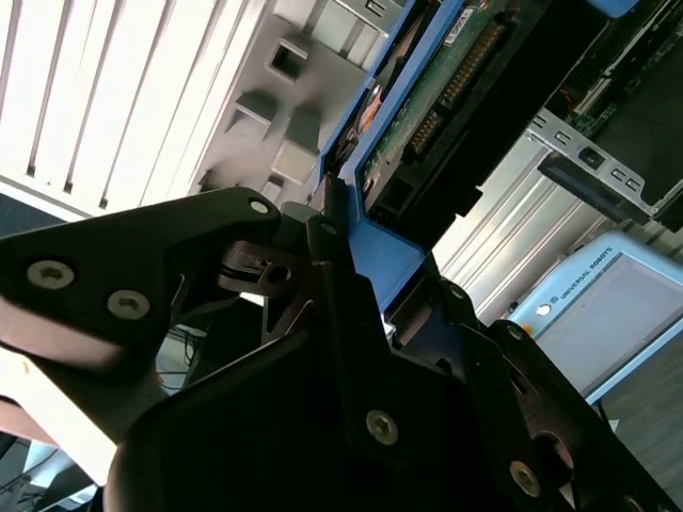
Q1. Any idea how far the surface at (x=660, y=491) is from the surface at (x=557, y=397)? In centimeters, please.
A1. 2.5 cm.

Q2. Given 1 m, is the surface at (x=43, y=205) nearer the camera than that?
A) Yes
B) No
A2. A)

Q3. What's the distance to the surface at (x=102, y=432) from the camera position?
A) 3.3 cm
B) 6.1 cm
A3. B)

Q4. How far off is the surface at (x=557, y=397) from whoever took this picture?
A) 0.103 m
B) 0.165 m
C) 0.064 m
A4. A)

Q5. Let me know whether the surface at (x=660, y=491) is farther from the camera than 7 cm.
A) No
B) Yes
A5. B)

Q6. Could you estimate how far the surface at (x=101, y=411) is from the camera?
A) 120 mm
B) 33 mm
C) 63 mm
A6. C)

